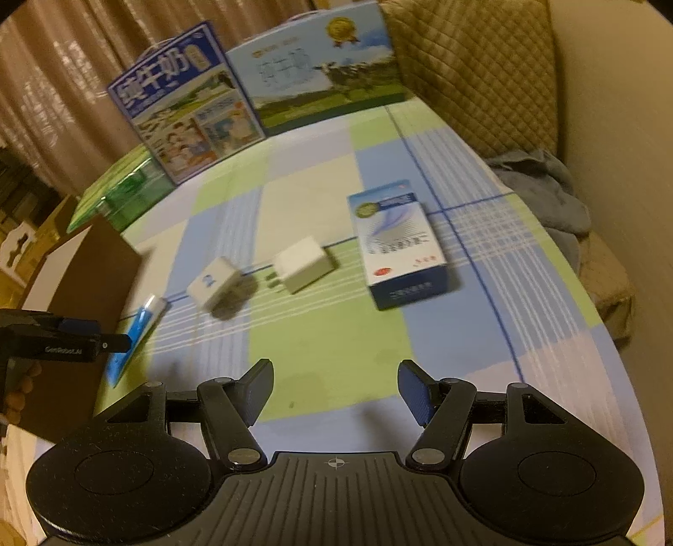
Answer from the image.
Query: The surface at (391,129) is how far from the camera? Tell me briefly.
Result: The depth is 44.3 centimeters.
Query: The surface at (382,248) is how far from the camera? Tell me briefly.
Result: The depth is 26.1 centimeters.
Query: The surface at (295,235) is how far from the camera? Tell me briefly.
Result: The depth is 36.7 centimeters.
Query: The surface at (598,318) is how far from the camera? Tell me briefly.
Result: The depth is 19.5 centimeters.
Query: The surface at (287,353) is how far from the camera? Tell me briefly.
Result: The depth is 27.9 centimeters.
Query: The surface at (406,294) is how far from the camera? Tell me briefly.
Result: The depth is 25.7 centimeters.
